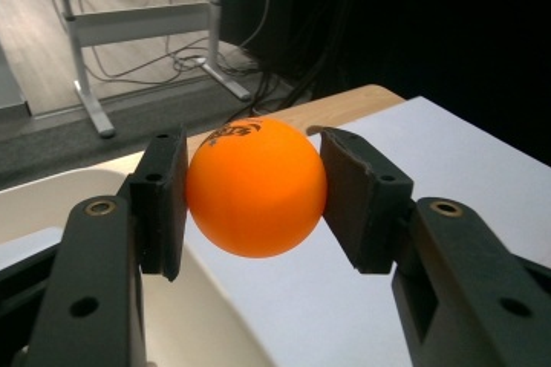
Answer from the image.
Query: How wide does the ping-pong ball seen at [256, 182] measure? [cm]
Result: Approximately 4.5 centimeters
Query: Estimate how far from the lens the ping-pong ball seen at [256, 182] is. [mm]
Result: Approximately 96 millimeters
